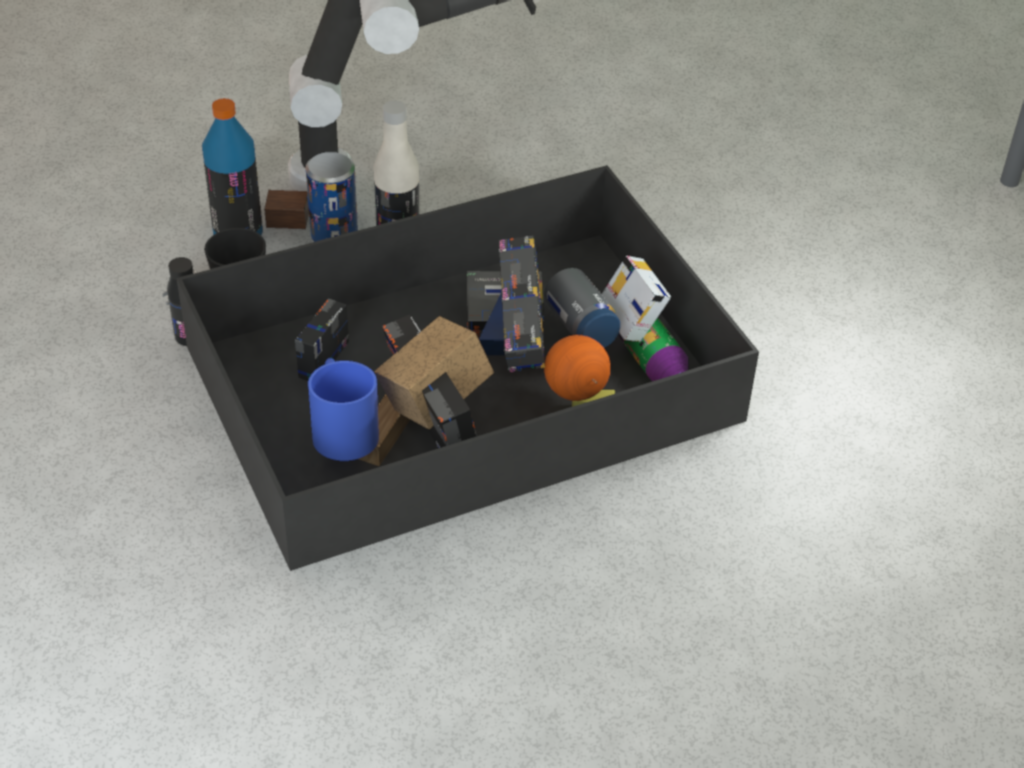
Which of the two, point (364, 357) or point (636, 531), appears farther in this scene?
point (364, 357)

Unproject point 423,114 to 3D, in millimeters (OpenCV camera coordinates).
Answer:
(-135, -411, 2489)

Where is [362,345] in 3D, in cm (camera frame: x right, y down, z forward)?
(-19.4, -5.0, 211.6)

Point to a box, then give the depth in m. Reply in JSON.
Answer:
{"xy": [521, 304], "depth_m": 2.005}

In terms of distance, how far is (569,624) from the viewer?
1.81 meters

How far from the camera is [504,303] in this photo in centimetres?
201.0

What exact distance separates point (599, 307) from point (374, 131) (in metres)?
0.60

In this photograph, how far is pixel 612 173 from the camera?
2.20 metres

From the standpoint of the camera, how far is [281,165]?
238.9 cm

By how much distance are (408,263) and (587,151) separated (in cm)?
40.9

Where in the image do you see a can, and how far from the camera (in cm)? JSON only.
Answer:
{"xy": [331, 195], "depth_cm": 218.6}

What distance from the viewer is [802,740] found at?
170.9cm

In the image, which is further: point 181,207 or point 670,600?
point 181,207

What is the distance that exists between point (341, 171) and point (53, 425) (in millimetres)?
506

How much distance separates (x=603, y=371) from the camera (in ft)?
6.48

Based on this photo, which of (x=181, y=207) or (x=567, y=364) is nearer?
(x=567, y=364)

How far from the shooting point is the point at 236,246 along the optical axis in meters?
2.15

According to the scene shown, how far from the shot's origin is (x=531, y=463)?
1.91m

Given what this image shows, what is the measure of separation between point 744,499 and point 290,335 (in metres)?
0.63
